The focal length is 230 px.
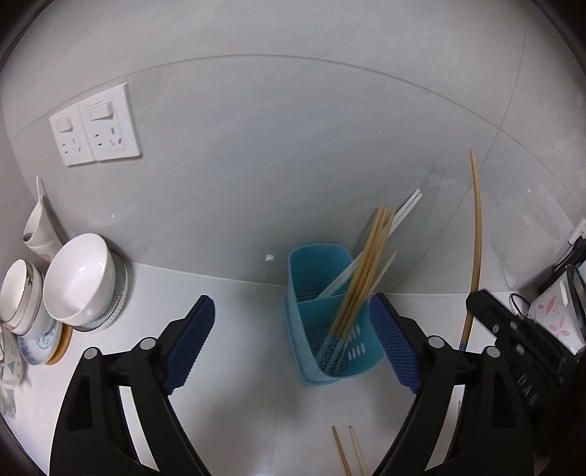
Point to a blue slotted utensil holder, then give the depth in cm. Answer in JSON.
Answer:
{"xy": [310, 314], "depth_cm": 25.6}

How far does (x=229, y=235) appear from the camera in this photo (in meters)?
0.29

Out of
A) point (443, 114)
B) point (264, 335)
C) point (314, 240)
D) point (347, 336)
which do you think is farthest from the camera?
point (264, 335)

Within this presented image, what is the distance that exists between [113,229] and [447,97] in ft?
1.59

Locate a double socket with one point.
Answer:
[95,125]

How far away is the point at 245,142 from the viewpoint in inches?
7.55

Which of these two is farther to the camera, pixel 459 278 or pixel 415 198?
pixel 459 278

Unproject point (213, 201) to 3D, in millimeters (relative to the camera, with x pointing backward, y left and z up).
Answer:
(-248, 89, 45)

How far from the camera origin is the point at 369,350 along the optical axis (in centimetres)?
22.4

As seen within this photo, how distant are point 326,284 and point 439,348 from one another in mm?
262

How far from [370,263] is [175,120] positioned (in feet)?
0.80

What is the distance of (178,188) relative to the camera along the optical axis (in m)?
0.23

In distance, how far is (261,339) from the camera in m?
0.32

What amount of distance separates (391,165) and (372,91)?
0.08 meters

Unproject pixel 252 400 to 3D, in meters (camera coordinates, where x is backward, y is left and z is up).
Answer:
(-0.254, 0.053, -0.224)

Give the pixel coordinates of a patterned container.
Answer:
(553, 311)

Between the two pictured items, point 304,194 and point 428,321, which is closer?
point 304,194

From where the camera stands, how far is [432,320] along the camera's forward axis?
1.146 ft

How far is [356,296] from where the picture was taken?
0.23 meters

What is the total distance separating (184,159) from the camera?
205 mm
